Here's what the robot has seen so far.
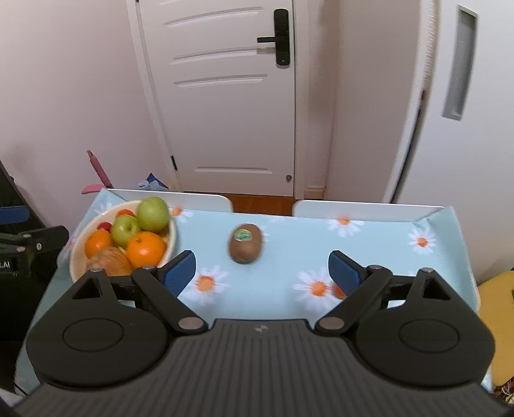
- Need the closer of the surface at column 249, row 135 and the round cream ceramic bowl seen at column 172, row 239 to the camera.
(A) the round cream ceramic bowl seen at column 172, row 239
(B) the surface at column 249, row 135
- (A) the round cream ceramic bowl seen at column 172, row 239
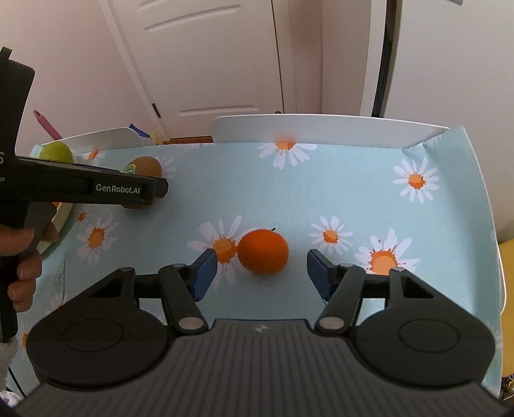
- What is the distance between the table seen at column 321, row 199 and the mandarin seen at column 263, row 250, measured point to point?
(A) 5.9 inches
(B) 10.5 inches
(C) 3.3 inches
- (C) 3.3 inches
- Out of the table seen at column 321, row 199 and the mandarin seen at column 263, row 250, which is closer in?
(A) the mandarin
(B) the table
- (A) the mandarin
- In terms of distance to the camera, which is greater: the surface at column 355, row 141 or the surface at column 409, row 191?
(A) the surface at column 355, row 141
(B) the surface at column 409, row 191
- (A) the surface at column 355, row 141
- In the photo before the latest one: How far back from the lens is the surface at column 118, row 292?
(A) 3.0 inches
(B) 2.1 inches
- (A) 3.0 inches
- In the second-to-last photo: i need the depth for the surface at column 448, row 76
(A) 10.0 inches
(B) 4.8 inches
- (A) 10.0 inches
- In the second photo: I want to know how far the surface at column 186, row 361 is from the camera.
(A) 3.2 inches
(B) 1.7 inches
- (B) 1.7 inches
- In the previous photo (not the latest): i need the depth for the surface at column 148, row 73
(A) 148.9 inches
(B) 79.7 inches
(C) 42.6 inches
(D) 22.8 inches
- (C) 42.6 inches
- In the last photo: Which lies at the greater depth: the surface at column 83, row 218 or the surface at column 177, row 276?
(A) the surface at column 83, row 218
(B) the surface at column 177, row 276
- (A) the surface at column 83, row 218
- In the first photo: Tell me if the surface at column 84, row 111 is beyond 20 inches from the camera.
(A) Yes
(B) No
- (A) Yes
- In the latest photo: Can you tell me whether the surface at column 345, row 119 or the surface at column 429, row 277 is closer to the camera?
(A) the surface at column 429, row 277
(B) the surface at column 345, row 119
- (A) the surface at column 429, row 277
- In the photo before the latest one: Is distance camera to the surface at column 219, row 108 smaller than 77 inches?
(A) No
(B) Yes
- (B) Yes
